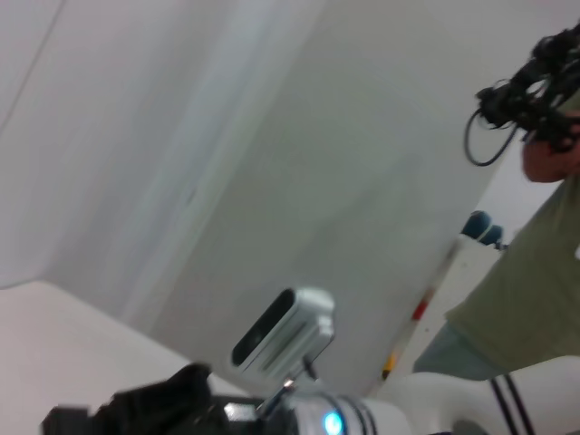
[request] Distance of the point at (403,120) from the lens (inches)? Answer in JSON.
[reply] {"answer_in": 63.0}
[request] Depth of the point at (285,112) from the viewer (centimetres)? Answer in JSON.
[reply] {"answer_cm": 158.3}
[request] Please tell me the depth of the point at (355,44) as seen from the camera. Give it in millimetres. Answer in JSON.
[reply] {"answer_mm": 1550}
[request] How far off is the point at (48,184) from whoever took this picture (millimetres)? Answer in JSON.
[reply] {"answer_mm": 626}
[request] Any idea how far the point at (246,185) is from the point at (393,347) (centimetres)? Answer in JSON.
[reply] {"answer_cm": 68.1}
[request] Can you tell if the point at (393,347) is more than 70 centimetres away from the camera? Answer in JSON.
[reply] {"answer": true}
